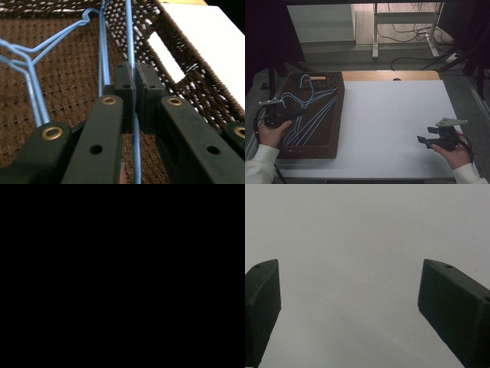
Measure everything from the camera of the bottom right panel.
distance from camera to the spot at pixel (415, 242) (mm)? 200 mm.
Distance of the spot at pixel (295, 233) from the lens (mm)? 208 mm.
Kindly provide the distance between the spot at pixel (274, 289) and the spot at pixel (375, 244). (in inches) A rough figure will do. 5 in.
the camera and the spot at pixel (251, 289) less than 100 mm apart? Yes.
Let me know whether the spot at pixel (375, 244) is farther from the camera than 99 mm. Yes.
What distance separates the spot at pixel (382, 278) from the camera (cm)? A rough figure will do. 19 cm.
